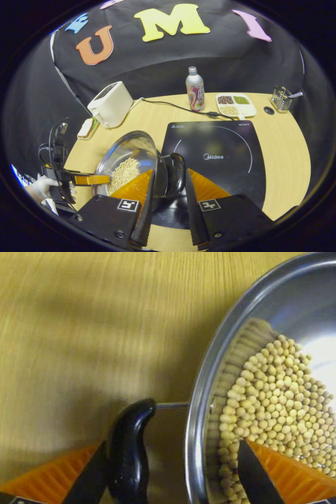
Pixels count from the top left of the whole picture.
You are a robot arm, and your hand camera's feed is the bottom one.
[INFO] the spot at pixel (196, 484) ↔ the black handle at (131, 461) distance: 3.2 cm
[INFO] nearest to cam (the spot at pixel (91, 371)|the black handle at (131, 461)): the black handle at (131, 461)
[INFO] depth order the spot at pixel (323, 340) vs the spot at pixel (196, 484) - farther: the spot at pixel (323, 340)
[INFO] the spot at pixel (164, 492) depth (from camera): 14.7 cm
